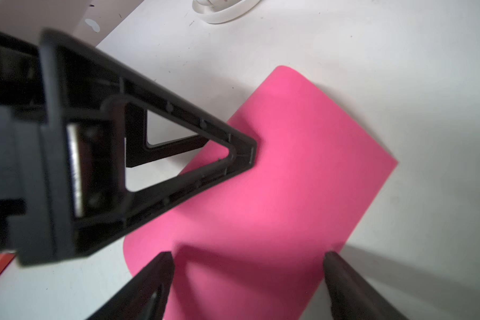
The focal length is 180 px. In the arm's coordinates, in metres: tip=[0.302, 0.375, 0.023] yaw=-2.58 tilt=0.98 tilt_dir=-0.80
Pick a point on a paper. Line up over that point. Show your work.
Paper: at (294, 180)
Where the gripper would land: (250, 260)
Gap right in the image ≈ 0.028 m
Gap up in the image ≈ 0.039 m
Image right, in the arm's axes = (cos(yaw), sin(yaw)) = (cos(-2.58), sin(-2.58)) = (-0.846, -0.533)
Image up, in the arm's axes = (-sin(yaw), cos(yaw)) = (0.533, -0.846)
Move = gap right * image right + gap up * image up = 0.028 * (-0.846, -0.533) + 0.039 * (0.533, -0.846) = (-0.003, -0.048) m
Target = tip + move = (0.302, 0.375) + (-0.003, -0.048) = (0.299, 0.327) m
Length of the move = sqrt((-0.003)^2 + (-0.048)^2) = 0.048 m
Lined up before the move (within 0.02 m)? 0.048 >= 0.02, so no
